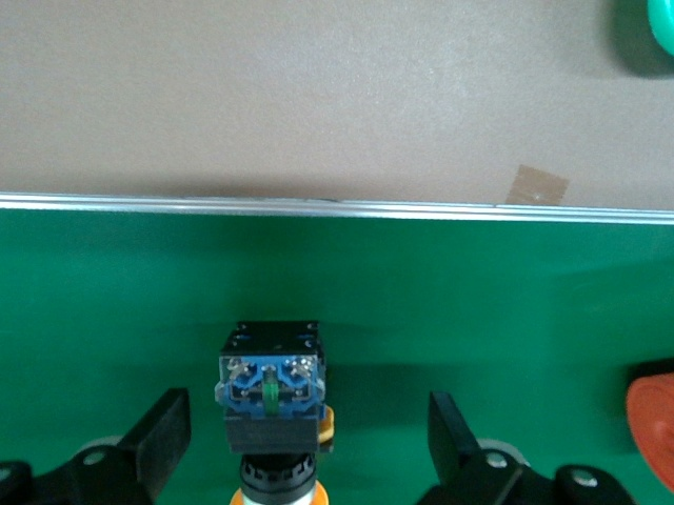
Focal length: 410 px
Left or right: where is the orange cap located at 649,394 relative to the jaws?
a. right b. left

a

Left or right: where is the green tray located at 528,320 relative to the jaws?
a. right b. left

a

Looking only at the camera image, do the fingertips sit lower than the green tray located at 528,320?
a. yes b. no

a

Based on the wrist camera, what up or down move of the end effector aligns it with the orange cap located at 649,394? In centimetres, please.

0.4 cm up.

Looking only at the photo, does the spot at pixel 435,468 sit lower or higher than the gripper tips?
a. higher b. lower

b

